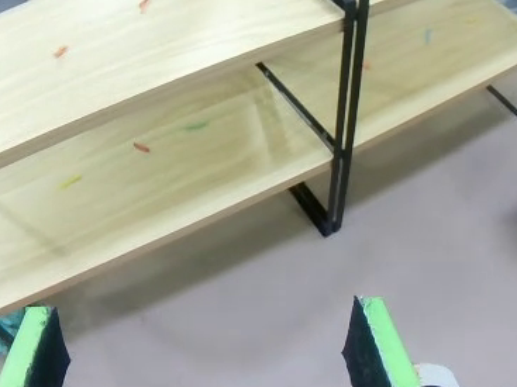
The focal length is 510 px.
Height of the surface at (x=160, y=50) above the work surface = 33.7 cm.
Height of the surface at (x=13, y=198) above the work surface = 15.8 cm.
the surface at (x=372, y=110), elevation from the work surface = 15.9 cm.
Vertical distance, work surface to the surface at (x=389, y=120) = 15.9 cm.
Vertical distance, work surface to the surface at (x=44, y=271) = 15.8 cm.
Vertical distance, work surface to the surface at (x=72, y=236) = 15.8 cm.
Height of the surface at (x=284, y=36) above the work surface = 33.7 cm.
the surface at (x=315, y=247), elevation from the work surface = 0.0 cm.
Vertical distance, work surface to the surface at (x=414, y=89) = 16.0 cm.
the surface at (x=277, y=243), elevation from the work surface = 0.0 cm.
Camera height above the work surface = 58.4 cm.
